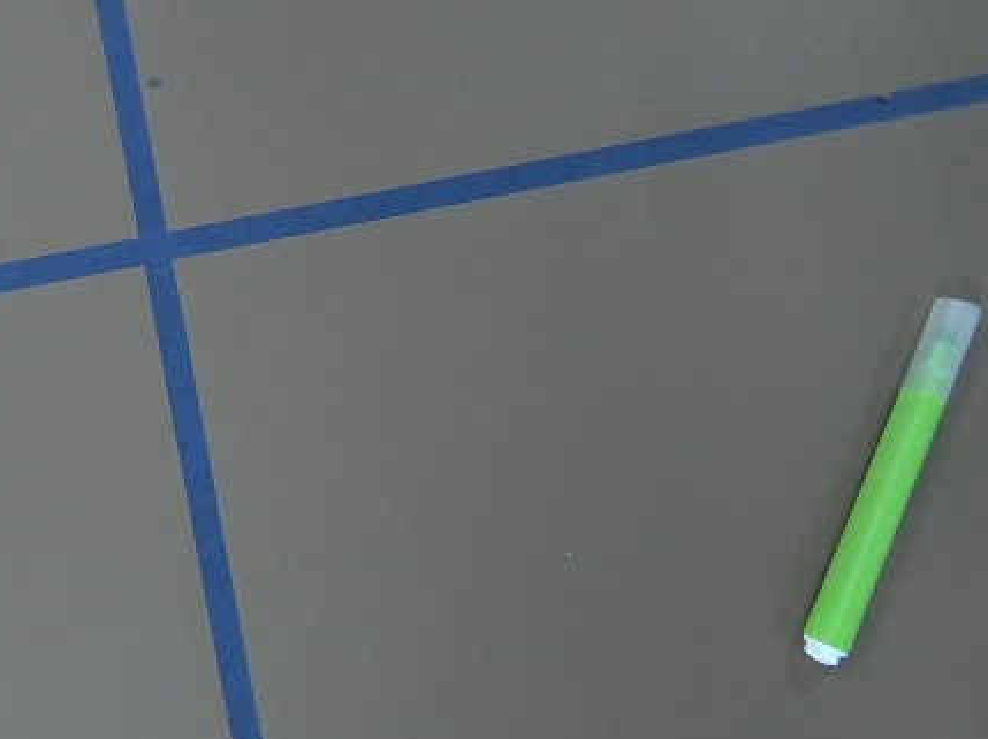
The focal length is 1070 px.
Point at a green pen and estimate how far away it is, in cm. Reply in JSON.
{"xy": [848, 585], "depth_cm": 36.5}
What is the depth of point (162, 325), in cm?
37.9
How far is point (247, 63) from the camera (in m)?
0.387
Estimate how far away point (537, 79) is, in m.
0.389
